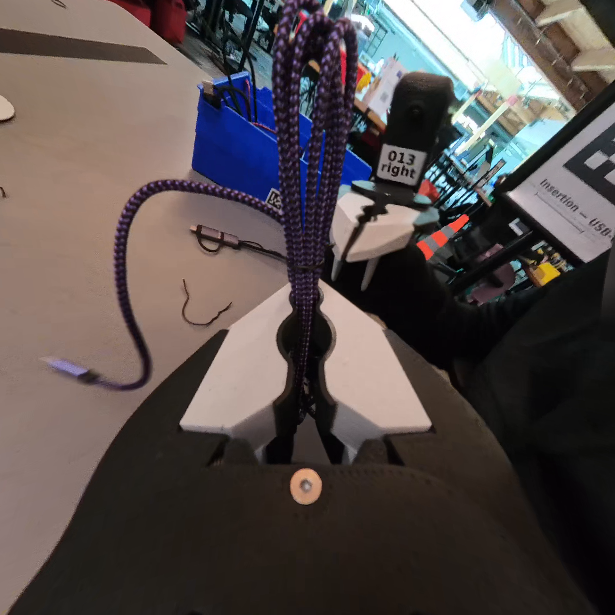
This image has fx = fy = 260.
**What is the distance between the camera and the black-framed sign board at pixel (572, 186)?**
Close to 44.1 centimetres.

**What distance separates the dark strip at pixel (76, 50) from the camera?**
Approximately 39.1 centimetres.

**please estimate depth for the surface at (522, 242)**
Somewhere near 51.0 centimetres.

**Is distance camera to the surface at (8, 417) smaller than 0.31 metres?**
yes

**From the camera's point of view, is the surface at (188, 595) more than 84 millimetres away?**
no

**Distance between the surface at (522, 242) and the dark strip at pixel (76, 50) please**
Around 82.6 centimetres.

